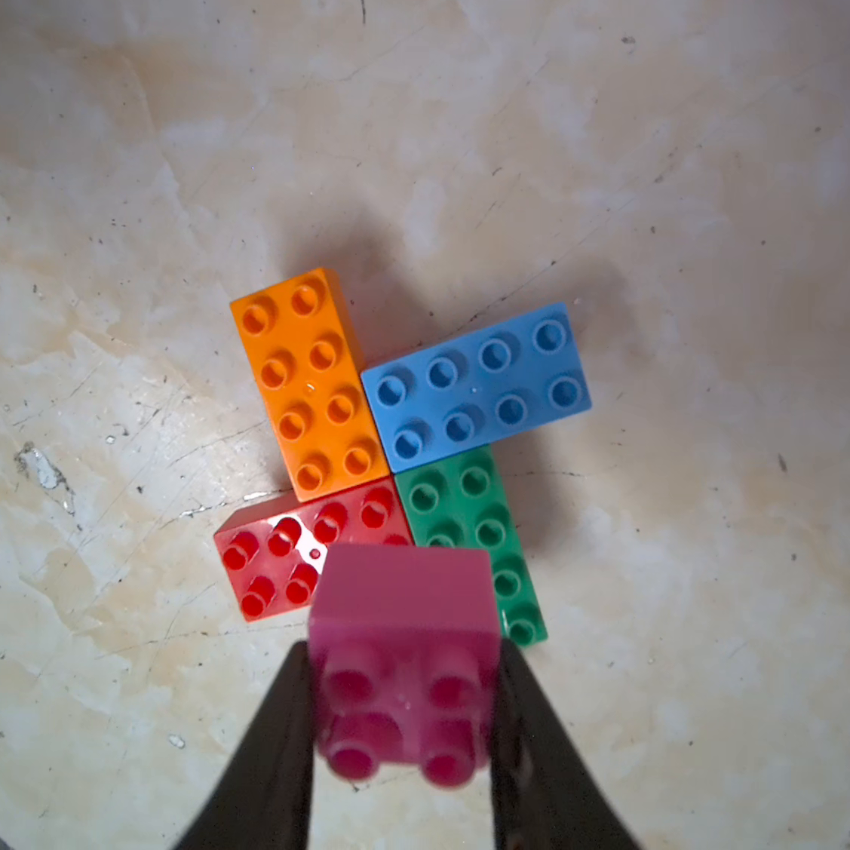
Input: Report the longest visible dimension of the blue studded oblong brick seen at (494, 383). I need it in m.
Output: 0.063m
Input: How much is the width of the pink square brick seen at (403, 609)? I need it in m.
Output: 0.031m
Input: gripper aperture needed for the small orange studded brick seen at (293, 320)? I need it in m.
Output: 0.032m
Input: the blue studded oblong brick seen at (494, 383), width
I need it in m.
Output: 0.032m
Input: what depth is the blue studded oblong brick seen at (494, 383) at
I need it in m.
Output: 0.153m
